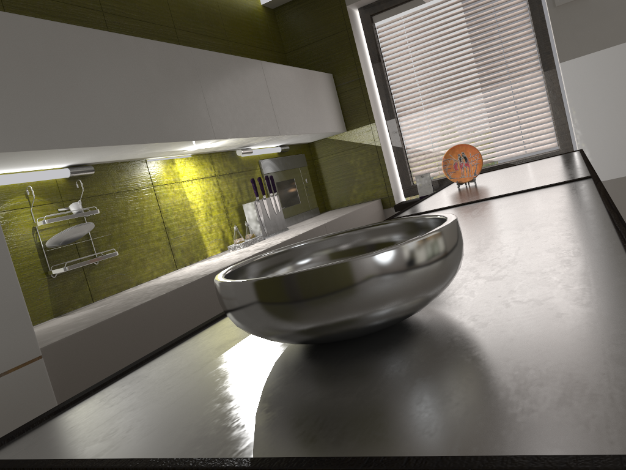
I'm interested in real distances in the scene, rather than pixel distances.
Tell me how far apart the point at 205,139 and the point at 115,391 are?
1895mm

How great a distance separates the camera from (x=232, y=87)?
8.97 feet

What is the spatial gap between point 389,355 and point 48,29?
5.77 ft

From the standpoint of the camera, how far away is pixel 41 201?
2027 mm

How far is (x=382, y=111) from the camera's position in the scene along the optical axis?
4.15 metres

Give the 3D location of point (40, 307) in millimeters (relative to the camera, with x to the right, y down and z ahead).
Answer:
(-975, 259, 1941)

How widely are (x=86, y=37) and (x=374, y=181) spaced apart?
2.47 m

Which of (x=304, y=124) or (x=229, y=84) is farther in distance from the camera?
(x=304, y=124)

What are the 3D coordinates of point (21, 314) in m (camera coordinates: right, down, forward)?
(-0.74, 0.20, 1.38)

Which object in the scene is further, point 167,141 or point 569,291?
point 167,141

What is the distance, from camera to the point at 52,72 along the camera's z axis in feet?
5.82

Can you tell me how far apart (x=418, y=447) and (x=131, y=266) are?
2.17m

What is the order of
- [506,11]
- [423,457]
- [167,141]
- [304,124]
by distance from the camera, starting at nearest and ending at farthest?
[423,457] < [167,141] < [304,124] < [506,11]

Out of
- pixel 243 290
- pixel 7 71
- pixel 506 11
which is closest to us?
pixel 243 290

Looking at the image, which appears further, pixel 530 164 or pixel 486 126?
pixel 486 126

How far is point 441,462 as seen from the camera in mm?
326

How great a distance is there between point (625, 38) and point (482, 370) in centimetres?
339

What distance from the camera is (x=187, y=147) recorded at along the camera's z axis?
252 centimetres

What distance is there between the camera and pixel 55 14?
2254 millimetres

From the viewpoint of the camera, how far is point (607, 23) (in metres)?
3.15

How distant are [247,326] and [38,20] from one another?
163cm

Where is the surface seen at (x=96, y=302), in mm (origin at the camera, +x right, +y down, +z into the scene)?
(-851, 265, 2130)

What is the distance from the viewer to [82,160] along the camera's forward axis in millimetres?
2088
